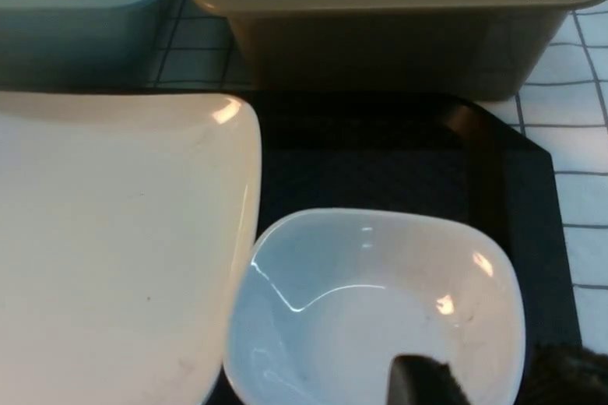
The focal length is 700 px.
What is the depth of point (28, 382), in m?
0.35
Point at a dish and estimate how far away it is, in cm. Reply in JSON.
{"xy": [356, 318], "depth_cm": 35.1}
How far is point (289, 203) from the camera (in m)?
0.41
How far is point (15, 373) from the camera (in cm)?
35.3
